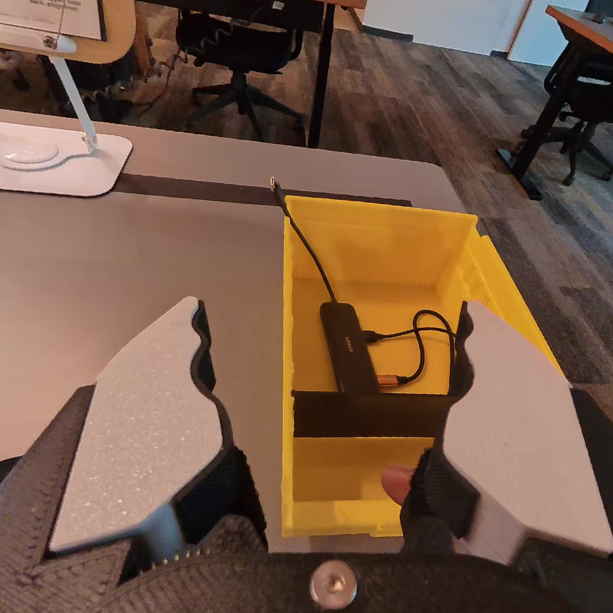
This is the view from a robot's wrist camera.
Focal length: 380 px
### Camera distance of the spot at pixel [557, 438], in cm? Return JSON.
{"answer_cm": 7.1}

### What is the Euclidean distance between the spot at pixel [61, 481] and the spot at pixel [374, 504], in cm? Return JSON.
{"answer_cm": 22.5}

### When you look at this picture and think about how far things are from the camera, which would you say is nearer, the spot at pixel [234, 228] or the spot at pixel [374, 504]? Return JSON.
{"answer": "spot at pixel [374, 504]"}

